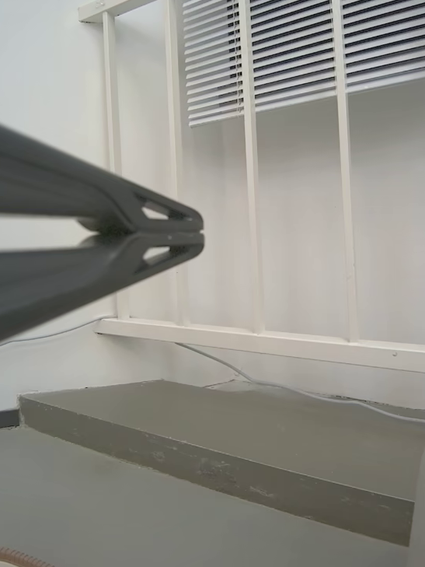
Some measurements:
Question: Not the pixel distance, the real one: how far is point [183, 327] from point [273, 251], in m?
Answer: 0.325 m

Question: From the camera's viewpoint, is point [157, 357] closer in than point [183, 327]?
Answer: no

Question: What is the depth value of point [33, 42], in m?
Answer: 0.907 m

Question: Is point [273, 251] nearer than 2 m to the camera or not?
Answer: yes

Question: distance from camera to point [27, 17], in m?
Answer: 0.894 m

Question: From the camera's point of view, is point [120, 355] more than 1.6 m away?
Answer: no

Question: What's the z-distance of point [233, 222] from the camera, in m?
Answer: 1.062 m

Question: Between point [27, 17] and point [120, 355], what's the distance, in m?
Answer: 0.927 m

